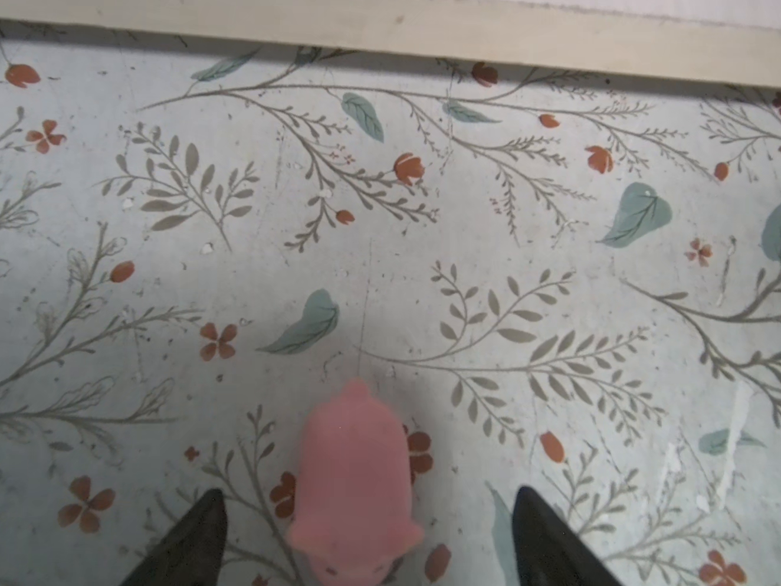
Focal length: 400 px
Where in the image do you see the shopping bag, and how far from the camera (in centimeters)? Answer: I can't spot any shopping bag.
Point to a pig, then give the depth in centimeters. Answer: [356, 482], 9.9 centimetres
